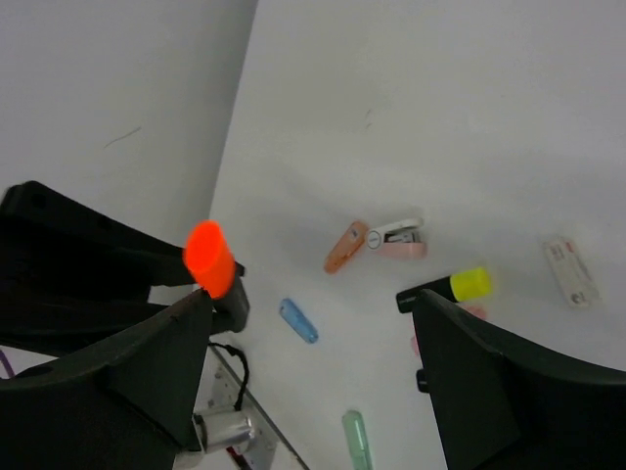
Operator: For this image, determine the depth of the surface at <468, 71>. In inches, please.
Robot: 15.2 in
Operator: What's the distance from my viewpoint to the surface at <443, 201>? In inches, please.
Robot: 15.8 in
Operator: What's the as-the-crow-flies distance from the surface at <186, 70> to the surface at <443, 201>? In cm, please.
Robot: 58.9 cm
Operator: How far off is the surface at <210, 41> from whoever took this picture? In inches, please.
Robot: 29.4 in
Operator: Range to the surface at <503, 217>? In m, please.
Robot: 0.355 m
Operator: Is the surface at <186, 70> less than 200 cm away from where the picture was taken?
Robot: yes
